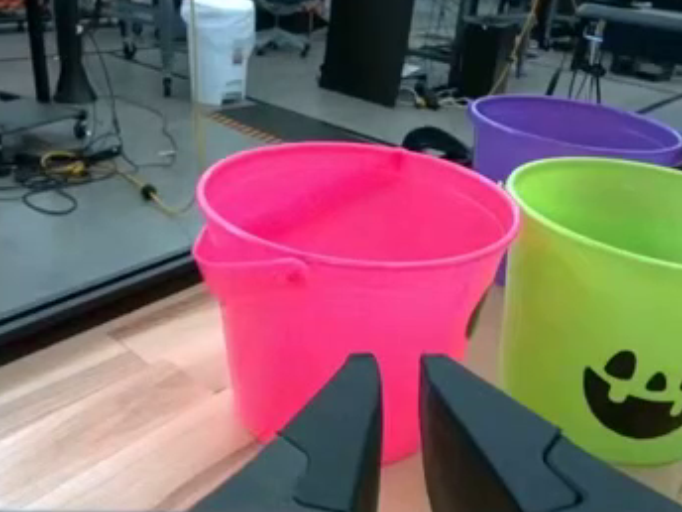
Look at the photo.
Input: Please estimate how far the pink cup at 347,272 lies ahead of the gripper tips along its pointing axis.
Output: Approximately 11.9 centimeters.
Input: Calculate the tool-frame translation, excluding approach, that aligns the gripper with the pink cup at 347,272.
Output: 0.9 centimeters left; 2.5 centimeters down.
